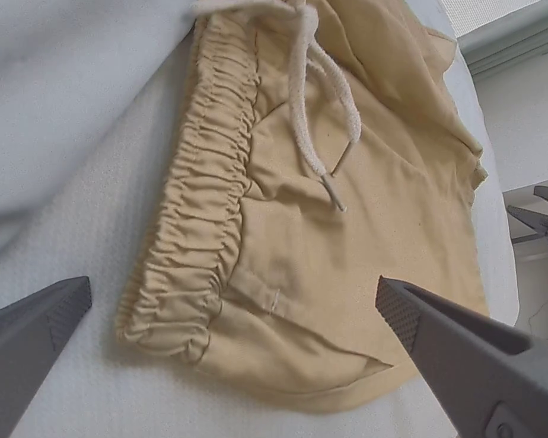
Prompt: Looking at this photo, what's the depth of pixel x=182, y=379 in centimetres? Roughly is fine. Digits only.
Response: 10

Prompt: Pixel x=368, y=72 is how far from the camera in centimetres? Roughly is fine. Digits only.
Response: 19

Prompt: Depth-wise, pixel x=361, y=19 or pixel x=123, y=3: which comes first?
Response: pixel x=123, y=3

